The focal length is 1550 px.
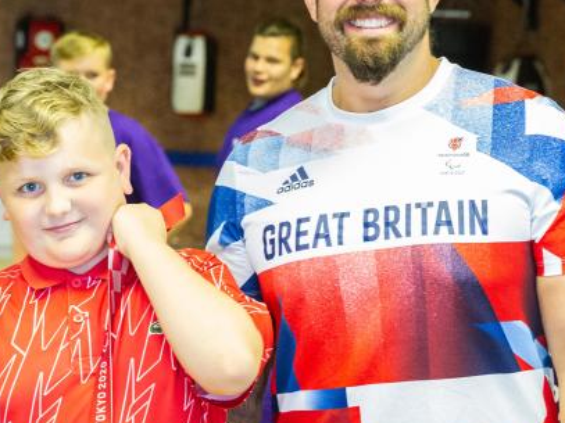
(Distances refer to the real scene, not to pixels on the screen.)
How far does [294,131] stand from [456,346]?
0.39m

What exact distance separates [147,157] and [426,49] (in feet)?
7.79

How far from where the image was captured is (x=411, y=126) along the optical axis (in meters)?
2.04

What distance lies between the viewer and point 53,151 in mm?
1906

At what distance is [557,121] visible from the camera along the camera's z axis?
2.02 m

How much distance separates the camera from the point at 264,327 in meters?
1.96

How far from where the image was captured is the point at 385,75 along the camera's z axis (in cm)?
201

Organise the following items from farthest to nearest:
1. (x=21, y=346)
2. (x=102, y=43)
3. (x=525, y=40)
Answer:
(x=525, y=40) > (x=102, y=43) > (x=21, y=346)

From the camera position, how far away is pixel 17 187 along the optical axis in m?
1.93

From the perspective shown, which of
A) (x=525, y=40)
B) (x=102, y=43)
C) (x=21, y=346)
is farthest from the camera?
(x=525, y=40)

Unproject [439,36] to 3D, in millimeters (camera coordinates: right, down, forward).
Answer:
(1358, -1515, 13325)

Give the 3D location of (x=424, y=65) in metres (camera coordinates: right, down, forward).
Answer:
(0.19, -0.20, 2.07)

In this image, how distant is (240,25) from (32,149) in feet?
44.4

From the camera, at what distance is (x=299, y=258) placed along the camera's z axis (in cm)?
202

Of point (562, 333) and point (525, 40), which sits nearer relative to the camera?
point (562, 333)

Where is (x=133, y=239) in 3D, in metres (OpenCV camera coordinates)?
(-0.18, 0.03, 1.86)

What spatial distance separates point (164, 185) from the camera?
4.38 meters

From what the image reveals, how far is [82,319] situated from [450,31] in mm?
11780

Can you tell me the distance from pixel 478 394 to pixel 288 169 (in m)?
0.40

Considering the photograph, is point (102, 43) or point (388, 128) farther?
point (102, 43)

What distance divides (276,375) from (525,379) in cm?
33

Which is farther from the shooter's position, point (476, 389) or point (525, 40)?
point (525, 40)

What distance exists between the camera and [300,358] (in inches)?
79.4
